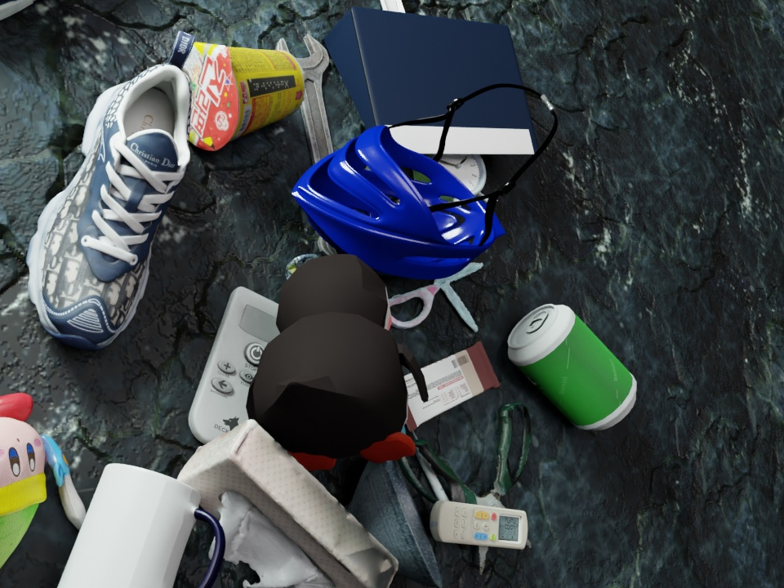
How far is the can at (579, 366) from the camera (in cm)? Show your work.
Opposite edges: (523, 316), (623, 418)
Physical size across the view ≈ 16.4 cm
Size in the image = √((623 − 523)² + (418 − 316)²) = 143 px
Focal length ≈ 750 px
Distance = focal length × physical size / size in the image = 750 × 16.4 / 143 = 86.0 cm
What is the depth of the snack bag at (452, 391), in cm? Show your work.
Opposite edges: (406, 422), (496, 375)
Physical size across the view ≈ 10.8 cm
Size in the image = √((496 − 406)² + (422 − 375)²) = 102 px
Distance = focal length × physical size / size in the image = 750 × 10.8 / 102 = 79.4 cm
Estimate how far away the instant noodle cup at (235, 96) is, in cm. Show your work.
Opposite edges: (189, 86), (304, 86)
Physical size across the view ≈ 11.4 cm
Size in the image = 304 − 189 = 115 px
Distance = focal length × physical size / size in the image = 750 × 11.4 / 115 = 74.3 cm
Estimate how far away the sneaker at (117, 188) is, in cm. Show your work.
Opposite edges: (159, 63), (63, 343)
Physical size across the view ≈ 24.6 cm
Size in the image = √((159 − 63)² + (343 − 63)²) = 296 px
Distance = focal length × physical size / size in the image = 750 × 24.6 / 296 = 62.3 cm
